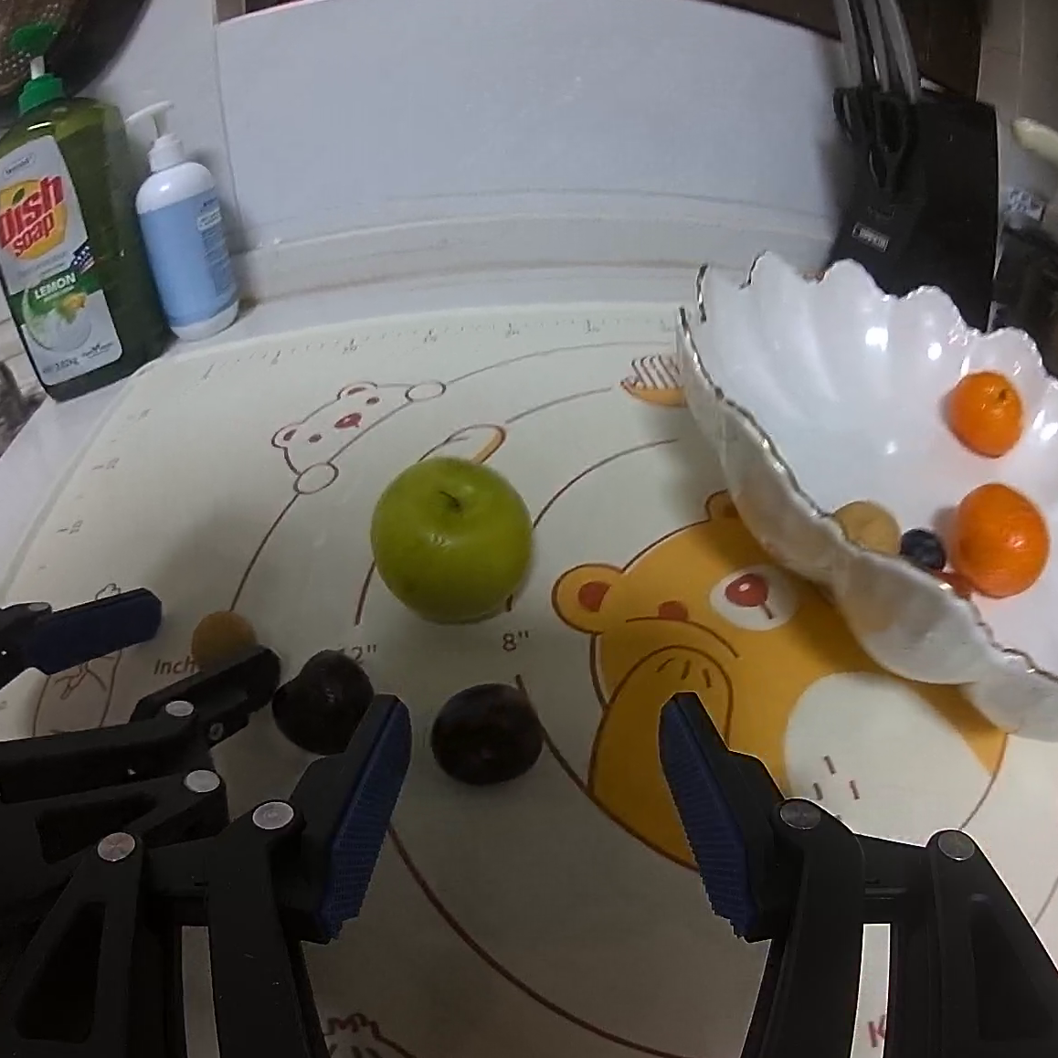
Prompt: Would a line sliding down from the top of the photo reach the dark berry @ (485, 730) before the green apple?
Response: no

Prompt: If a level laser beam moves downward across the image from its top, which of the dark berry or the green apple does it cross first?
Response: the green apple

